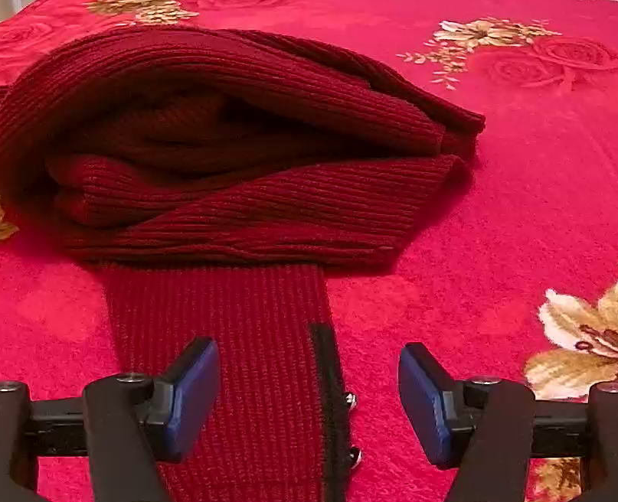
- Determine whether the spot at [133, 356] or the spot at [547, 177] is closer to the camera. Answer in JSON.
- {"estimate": "spot at [133, 356]"}
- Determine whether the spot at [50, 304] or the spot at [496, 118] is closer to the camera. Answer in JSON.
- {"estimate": "spot at [50, 304]"}
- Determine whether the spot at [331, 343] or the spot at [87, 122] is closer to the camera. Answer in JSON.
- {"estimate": "spot at [331, 343]"}
